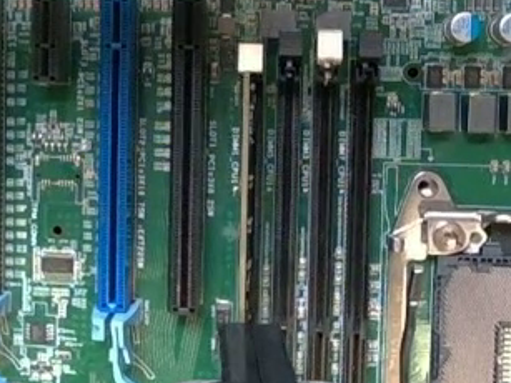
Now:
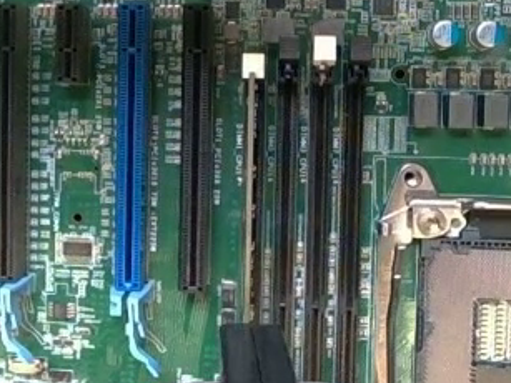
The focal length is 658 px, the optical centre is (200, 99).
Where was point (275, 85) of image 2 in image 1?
[275, 85]
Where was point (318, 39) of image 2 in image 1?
[323, 33]
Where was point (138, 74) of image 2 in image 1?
[124, 72]
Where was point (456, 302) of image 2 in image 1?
[476, 325]
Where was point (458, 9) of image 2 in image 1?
[478, 0]
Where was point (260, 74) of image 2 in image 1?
[258, 72]
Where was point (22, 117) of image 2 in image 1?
out of view
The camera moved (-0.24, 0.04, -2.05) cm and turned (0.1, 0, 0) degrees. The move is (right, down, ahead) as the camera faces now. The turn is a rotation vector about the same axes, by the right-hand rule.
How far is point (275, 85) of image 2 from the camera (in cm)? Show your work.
Match in image 1: (275, 85)
Lens distortion: small
Without the rotation = (275, 85) rotated by (-0.1, 0, 0) degrees = (275, 86)
Parallax in y = 86 − 85 = 1 px, too small to triangulate
Depth by eye ≈ 20.8 cm
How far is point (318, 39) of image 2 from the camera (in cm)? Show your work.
Match in image 1: (323, 33)
Lens distortion: small
Without the rotation = (323, 33) rotated by (-0.1, 0, 0) degrees = (323, 34)
Parallax in x = 323 − 318 = 5 px, too small to triangulate
Depth by eye ≈ 19.0 cm
